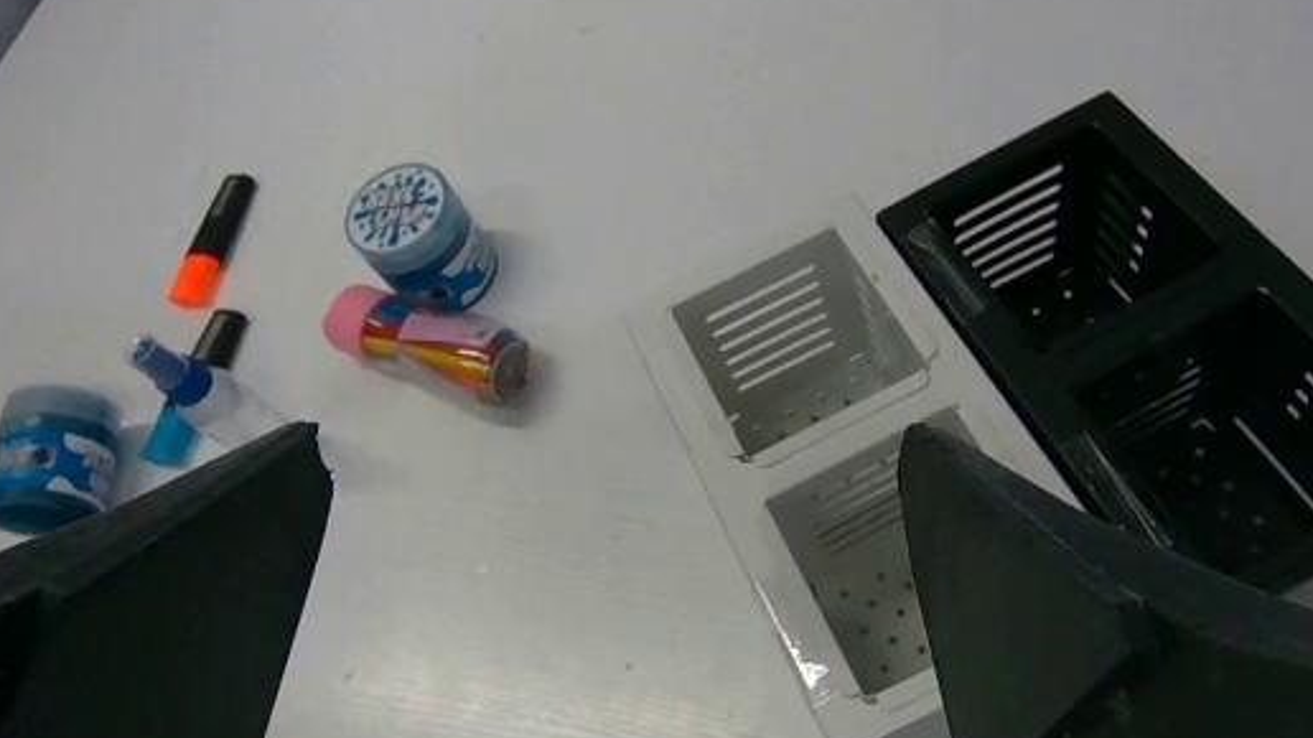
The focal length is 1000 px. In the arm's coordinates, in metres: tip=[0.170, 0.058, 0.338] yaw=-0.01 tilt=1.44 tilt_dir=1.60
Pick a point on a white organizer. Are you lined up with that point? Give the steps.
White organizer: pixel (805, 352)
Going straight down, the gripper lands at: (816, 709)
Gap right in the picture ~ -0.002 m
Gap up in the picture ~ 0.165 m
Picture right, in the arm's axes = (cos(yaw), sin(yaw)) = (cos(-0.01), sin(-0.01)) = (1.000, -0.010)
Picture up, in the arm's axes = (-sin(yaw), cos(yaw)) = (0.010, 1.000)
Move = gap right * picture right + gap up * picture up = -0.002 * (1.000, -0.010) + 0.165 * (0.010, 1.000) = (0.000, 0.165) m
Target = tip + move = (0.170, 0.058) + (0.000, 0.165) = (0.170, 0.223) m
Length of the move = sqrt(0.000**2 + 0.165**2) = 0.165 m
Lined up (within 0.02 m)? 0.165 >= 0.02, so no
